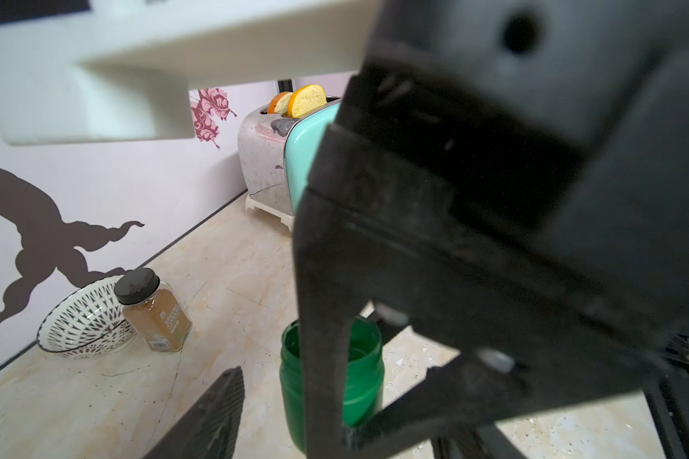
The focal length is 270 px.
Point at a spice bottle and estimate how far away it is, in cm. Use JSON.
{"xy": [154, 314], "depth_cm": 31.6}
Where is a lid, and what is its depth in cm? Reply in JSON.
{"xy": [135, 287], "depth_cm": 30.6}
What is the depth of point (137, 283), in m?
0.310
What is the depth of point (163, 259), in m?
0.510
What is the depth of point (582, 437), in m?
0.253
